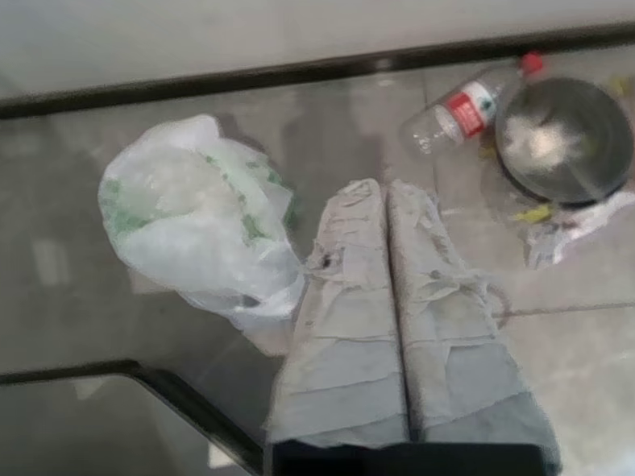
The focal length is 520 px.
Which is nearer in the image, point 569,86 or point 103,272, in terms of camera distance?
point 569,86

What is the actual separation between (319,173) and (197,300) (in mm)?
244

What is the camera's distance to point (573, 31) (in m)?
0.689

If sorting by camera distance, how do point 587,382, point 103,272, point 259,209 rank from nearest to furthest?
point 259,209
point 587,382
point 103,272

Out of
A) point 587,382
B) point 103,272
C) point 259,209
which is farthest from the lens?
point 103,272

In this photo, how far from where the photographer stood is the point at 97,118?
80.0cm

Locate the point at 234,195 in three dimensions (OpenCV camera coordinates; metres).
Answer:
(-0.089, -0.045, 0.554)

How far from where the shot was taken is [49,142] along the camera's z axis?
803 millimetres

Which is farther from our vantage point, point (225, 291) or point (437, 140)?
point (437, 140)

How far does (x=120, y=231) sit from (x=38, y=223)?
24.6cm

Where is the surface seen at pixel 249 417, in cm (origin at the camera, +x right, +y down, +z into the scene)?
(-9.0, 23.6, 69.1)

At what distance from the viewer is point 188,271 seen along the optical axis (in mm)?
585

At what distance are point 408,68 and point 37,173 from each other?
0.577 m

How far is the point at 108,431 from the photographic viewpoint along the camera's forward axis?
18.62 inches

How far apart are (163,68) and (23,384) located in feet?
1.435

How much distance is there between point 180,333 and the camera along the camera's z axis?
2.369ft

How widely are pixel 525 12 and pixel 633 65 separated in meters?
0.200

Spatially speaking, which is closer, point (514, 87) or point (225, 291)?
point (225, 291)

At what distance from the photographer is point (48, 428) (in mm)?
480

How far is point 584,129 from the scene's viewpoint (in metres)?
0.624

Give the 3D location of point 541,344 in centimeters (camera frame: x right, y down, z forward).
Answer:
(28.8, 13.7, 65.8)

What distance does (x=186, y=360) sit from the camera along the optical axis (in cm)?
71.4

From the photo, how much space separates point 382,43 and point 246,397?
1.663ft
